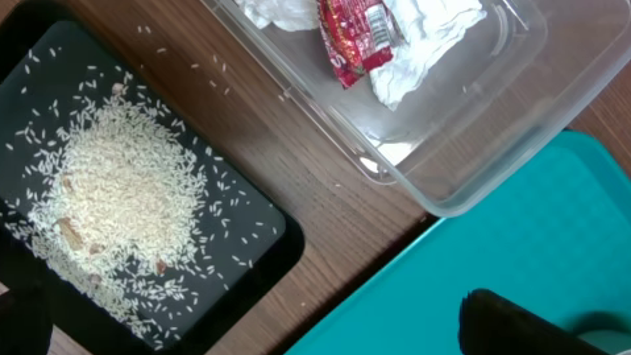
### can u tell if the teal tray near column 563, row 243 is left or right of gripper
Going by the photo, right.

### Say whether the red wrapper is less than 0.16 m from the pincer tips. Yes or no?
No.

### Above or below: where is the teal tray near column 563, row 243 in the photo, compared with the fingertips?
The teal tray near column 563, row 243 appears above the fingertips in the photo.

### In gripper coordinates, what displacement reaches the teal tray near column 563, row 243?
It's 0.275 m to the right, 0.168 m down and 0.239 m forward.

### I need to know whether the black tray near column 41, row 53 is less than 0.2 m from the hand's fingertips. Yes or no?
No.

